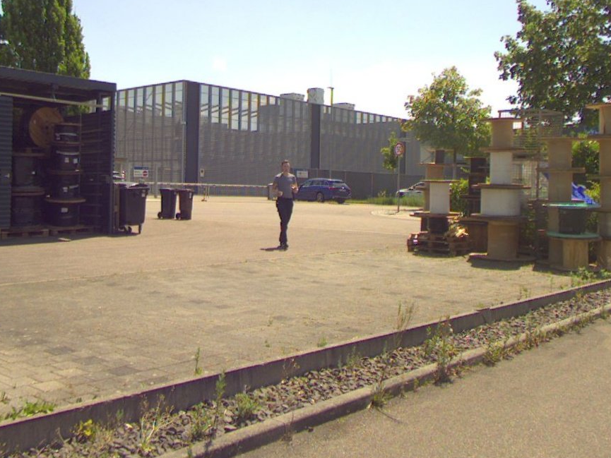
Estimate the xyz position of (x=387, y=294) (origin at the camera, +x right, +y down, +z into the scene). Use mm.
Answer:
(953, 756, 8899)

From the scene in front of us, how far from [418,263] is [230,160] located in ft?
158

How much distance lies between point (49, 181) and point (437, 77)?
23992mm

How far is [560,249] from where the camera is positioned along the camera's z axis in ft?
45.1

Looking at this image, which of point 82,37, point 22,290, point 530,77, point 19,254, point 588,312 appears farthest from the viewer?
point 530,77

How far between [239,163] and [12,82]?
4558 cm

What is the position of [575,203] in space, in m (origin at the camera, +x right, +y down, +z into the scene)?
(4.40, -0.43, 12.61)

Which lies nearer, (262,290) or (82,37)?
(262,290)

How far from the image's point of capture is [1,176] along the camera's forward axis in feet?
45.7

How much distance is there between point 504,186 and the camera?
13.9 m

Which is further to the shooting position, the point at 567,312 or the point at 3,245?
the point at 3,245

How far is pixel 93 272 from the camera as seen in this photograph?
952cm

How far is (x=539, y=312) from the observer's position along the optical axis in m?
8.64

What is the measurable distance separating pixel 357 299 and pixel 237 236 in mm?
8097

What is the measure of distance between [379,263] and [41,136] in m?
9.12

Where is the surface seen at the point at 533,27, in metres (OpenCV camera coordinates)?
(7.42, -6.45, 24.53)

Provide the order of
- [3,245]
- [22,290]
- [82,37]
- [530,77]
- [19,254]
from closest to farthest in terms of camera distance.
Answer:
[22,290] → [19,254] → [3,245] → [82,37] → [530,77]

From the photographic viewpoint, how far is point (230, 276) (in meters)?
9.81

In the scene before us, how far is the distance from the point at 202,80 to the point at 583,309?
166 feet

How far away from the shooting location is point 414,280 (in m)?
10.2

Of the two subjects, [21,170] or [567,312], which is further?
[21,170]

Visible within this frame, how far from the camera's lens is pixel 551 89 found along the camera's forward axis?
26691mm

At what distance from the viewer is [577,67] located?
2792 centimetres
